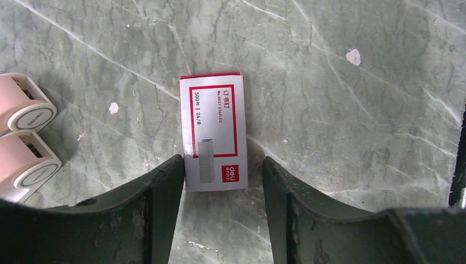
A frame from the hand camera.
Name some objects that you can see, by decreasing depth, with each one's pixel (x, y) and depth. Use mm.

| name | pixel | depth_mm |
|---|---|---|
| white red staple box | [212, 105] | 142 |
| pink white tape dispenser | [23, 105] | 134 |
| pink white tape dispenser | [26, 162] | 134 |

